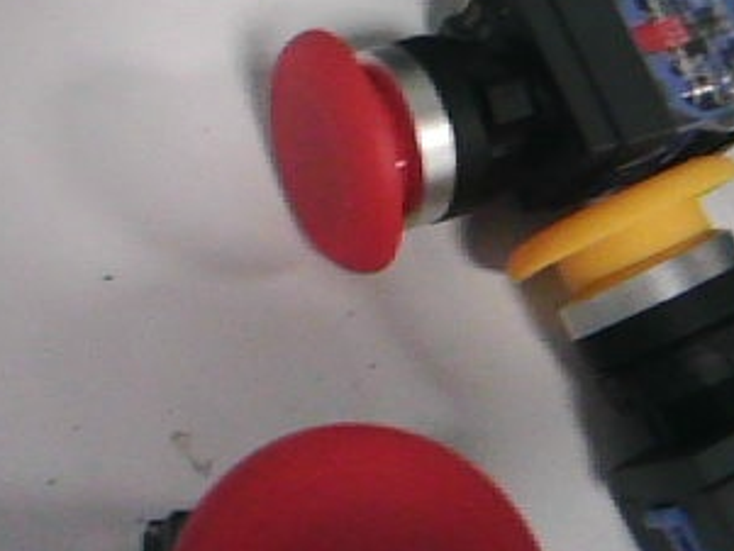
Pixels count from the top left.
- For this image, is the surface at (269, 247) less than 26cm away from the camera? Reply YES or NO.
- YES
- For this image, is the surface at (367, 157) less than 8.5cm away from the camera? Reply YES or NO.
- NO
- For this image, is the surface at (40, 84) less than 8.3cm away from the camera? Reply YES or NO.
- NO
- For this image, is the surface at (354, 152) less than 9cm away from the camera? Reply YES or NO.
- NO
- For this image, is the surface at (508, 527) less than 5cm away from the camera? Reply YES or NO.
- NO
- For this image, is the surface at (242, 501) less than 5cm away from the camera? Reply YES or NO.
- NO
